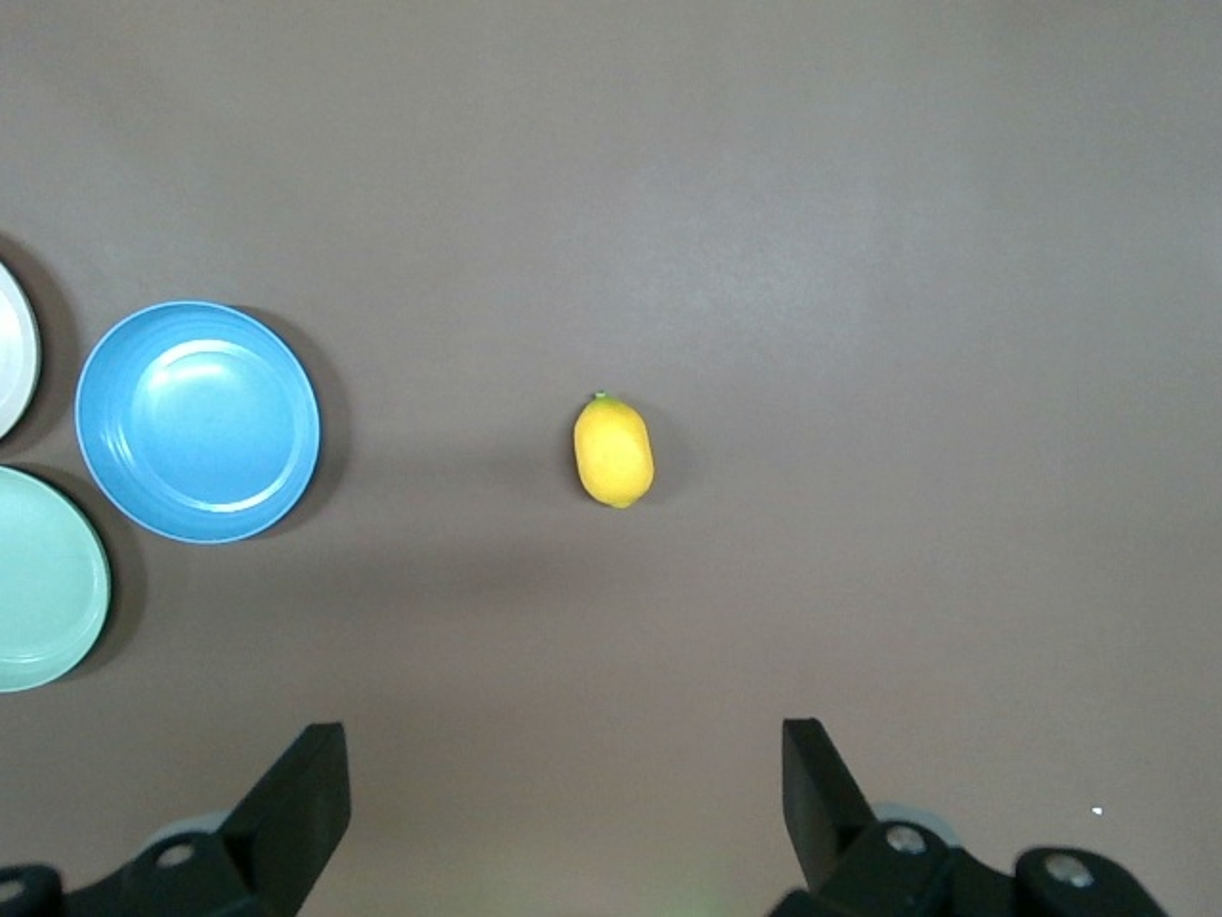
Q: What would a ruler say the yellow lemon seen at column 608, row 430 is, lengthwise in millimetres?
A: About 93 millimetres.
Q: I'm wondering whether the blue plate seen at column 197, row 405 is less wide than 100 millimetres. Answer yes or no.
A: No.
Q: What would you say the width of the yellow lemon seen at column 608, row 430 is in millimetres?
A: About 55 millimetres.
